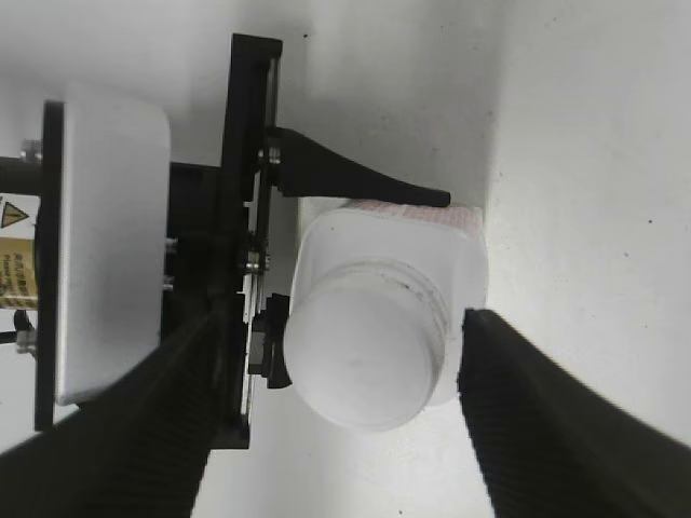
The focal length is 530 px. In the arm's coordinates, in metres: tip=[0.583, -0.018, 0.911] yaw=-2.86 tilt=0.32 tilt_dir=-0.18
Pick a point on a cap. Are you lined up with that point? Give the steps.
Cap: pixel (362, 350)
Going straight down, the gripper lands at: (343, 350)
Offset right in the picture ≈ 0.004 m
Offset up in the picture ≈ 0.001 m
Picture right, in the arm's axes = (cos(yaw), sin(yaw)) = (cos(-2.86), sin(-2.86)) = (-0.961, -0.278)
Picture up, in the arm's axes = (-sin(yaw), cos(yaw)) = (0.278, -0.961)
Move = offset right × picture right + offset up × picture up = 0.004 × (-0.961, -0.278) + 0.001 × (0.278, -0.961) = (-0.004, -0.002) m
Target = tip + move = (0.583, -0.018) + (-0.004, -0.002) = (0.579, -0.020) m
Length of the move = √((-0.004)² + (-0.002)²) = 0.004 m
Lined up (within 0.02 m)? 0.004 < 0.02, so yes
